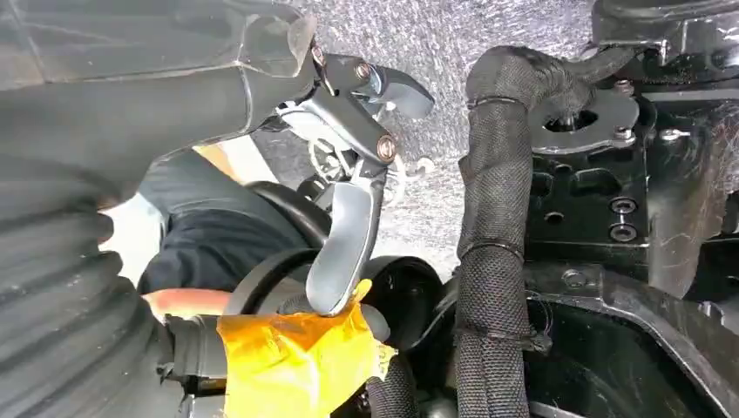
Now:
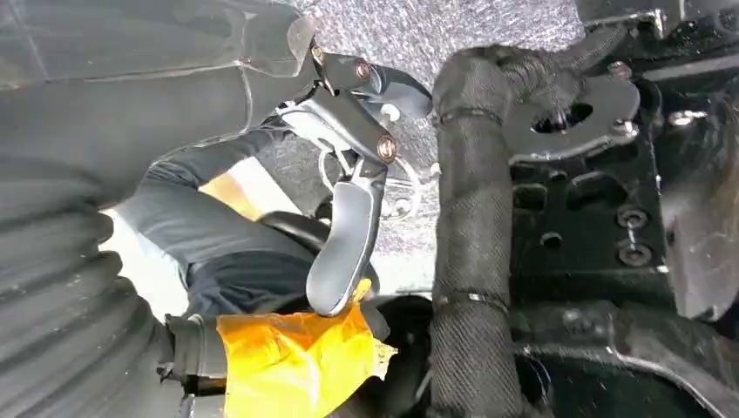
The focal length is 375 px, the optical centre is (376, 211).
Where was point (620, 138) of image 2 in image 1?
[620, 143]
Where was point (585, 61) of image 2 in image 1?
[596, 75]
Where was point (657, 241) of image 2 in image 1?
[642, 225]
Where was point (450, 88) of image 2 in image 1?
[484, 78]
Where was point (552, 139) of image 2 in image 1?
[561, 137]
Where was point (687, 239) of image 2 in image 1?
[660, 234]
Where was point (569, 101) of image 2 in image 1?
[579, 107]
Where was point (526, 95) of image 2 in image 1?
[546, 95]
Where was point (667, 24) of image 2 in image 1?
[669, 54]
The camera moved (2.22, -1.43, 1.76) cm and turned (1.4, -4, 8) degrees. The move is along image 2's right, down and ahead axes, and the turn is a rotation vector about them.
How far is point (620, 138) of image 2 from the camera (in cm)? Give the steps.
Same point in image 1: (620, 143)
Lens distortion: small
Corrected for the turn = (620, 143) rotated by (-1.4, 4, -8) degrees = (646, 113)
Disparity in x = 646 - 620 = 26 px
Pixels from centre = 646 - 376 = 270 px
Depth = (focal length · move right - pixels from centre · move ahead) / disparity = (375 · 2.22 - 270 · 1.76) / 26 = (832.5 - 475.2) / 26 = 357.3 / 26 = 13.7 cm
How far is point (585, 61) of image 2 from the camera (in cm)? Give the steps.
Same point in image 1: (596, 75)
Lens distortion: small
Corrected for the turn = (596, 75) rotated by (-1.4, 4, -8) degrees = (609, 48)
Disparity in x = 609 - 585 = 24 px
Pixels from centre = 609 - 376 = 233 px
Depth = (focal length · move right - pixels from centre · move ahead) / disparity = (375 · 2.22 - 233 · 1.76) / 24 = (832.5 - 410.08) / 24 = 422.42 / 24 = 17.6 cm
